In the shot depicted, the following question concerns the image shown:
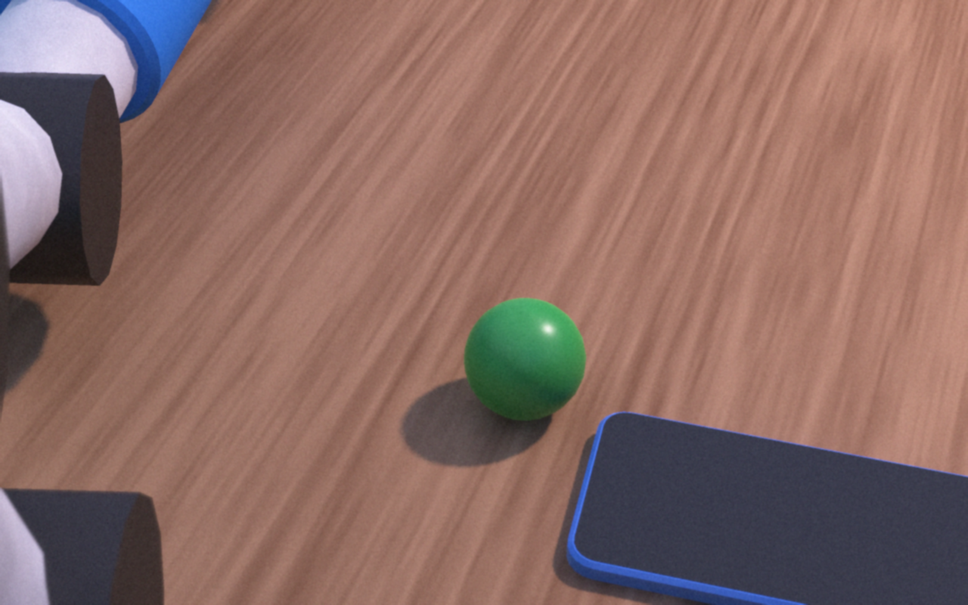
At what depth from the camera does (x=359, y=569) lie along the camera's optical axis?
547 mm

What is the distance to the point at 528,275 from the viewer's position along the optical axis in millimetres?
665

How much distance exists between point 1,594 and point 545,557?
280mm

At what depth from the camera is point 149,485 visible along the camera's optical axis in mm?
571

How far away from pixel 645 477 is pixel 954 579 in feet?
0.34

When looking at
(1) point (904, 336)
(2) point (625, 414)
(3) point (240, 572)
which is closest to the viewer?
(3) point (240, 572)

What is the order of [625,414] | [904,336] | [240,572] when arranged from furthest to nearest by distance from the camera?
1. [904,336]
2. [625,414]
3. [240,572]

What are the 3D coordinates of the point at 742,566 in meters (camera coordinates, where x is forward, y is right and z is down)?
(0.543, 0.083, 0.084)

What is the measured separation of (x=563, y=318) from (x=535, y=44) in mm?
245

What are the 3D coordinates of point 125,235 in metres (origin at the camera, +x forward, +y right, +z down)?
(0.674, -0.142, -0.027)

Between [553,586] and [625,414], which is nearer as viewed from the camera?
[553,586]

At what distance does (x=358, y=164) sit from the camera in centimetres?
71.7

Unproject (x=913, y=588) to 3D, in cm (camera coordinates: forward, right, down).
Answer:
(53.9, 13.6, 9.1)

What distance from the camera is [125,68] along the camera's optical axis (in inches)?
24.62

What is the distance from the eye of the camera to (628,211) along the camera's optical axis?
2.294ft

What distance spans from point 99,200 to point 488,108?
22.0 centimetres

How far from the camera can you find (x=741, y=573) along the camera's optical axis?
21.30 inches

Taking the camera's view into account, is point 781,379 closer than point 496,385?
No

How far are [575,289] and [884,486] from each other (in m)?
0.15

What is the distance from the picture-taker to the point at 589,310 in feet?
2.13

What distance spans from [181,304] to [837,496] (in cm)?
25.3

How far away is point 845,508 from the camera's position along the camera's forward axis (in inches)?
22.22

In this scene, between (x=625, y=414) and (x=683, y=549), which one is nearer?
(x=683, y=549)
